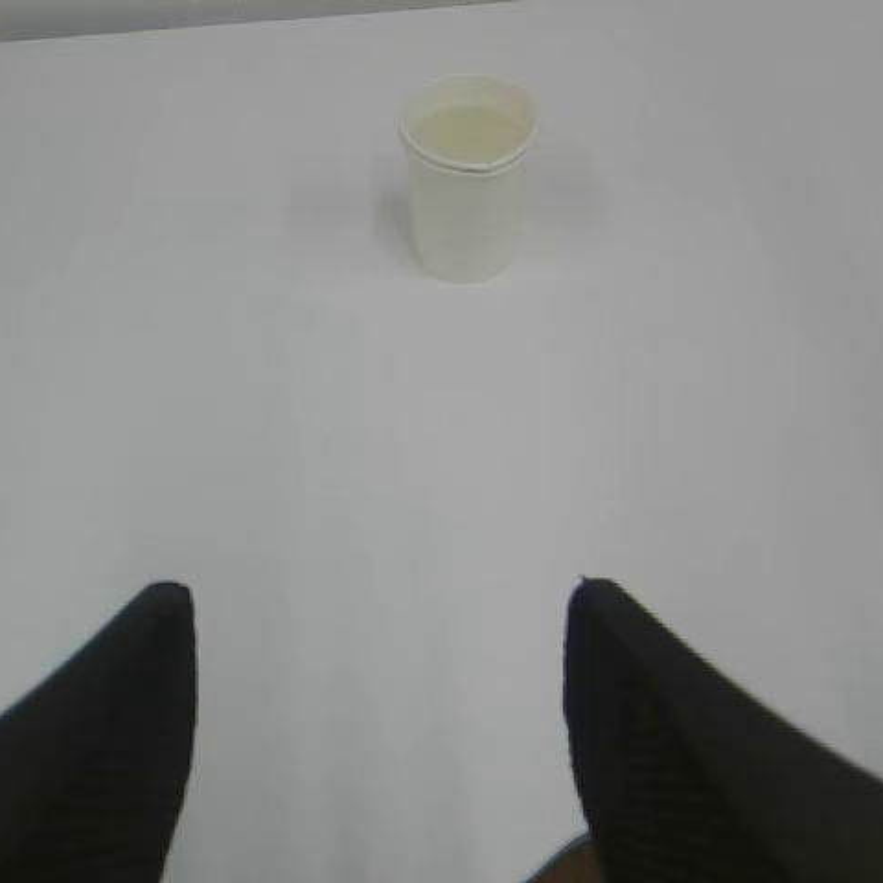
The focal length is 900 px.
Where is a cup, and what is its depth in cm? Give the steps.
Pixel: (468, 127)
Opposite edges: (467, 76), (467, 282)
Size in the image = 282 - 76 = 206 px
Physical size: about 10.4 cm
Distance = focal length * physical size / size in the image = 900 * 10.4 / 206 = 45.4 cm
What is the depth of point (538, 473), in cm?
41.2
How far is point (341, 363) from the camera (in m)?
0.46
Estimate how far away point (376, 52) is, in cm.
63.3
